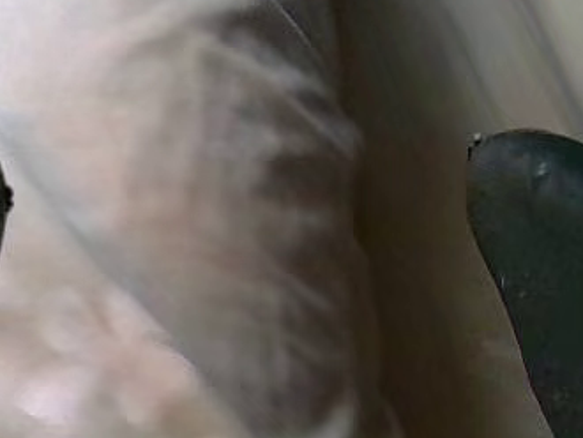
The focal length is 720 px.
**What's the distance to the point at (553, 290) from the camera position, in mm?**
The distance between the lens and the point at (553, 290) is 84mm.

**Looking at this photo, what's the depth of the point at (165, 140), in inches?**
The point at (165, 140) appears at a camera distance of 8.2in.

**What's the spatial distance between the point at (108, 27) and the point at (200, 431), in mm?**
Measured point to point, the point at (108, 27) and the point at (200, 431) are 145mm apart.

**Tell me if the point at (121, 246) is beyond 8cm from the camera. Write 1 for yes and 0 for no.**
1

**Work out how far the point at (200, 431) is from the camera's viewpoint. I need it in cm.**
In this image, the depth of the point at (200, 431) is roughly 14.9cm.

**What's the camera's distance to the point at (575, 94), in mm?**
Along the camera's viewing axis, the point at (575, 94) is 386mm out.

